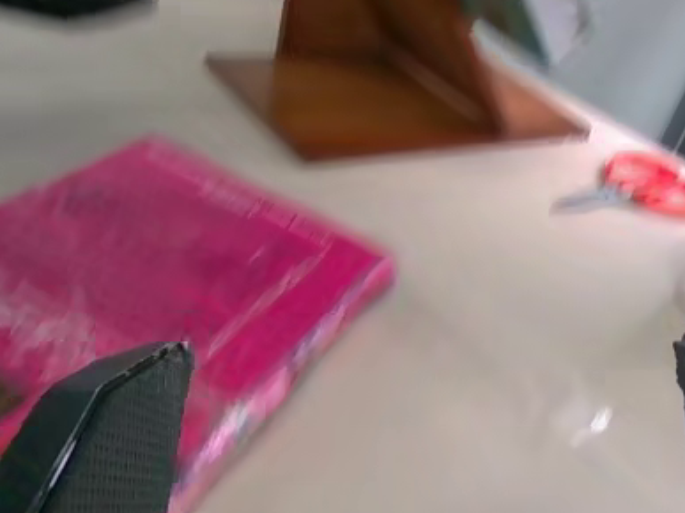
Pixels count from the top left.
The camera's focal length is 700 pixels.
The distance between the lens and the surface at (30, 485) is 6.5 cm.
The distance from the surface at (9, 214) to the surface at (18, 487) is 28.1 cm.
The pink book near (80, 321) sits 27.4 cm from the camera.
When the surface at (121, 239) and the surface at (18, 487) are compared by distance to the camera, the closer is the surface at (18, 487).
